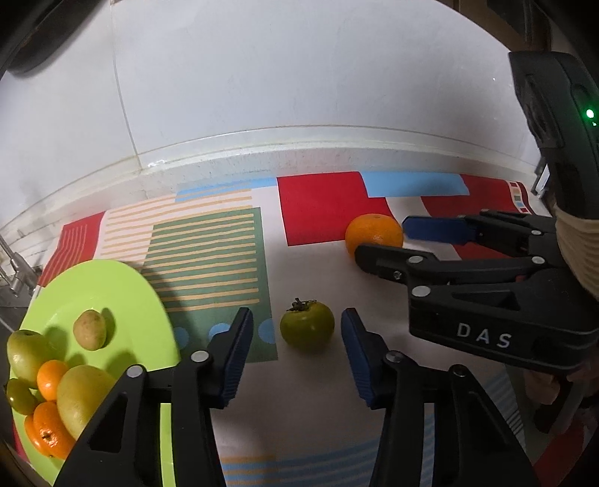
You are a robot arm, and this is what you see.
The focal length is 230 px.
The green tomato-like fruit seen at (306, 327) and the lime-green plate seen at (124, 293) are 5.1 inches apart.
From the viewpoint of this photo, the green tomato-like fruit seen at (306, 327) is 4.5 inches away.
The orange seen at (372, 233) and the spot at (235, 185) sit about 5.6 inches from each other.
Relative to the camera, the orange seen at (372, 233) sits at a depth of 5.8 inches.
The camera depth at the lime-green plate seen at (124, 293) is 5.0 inches.
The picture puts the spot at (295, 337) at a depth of 4.5 inches.
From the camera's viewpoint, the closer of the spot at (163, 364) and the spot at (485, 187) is the spot at (163, 364).
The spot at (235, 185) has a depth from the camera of 8.5 inches.
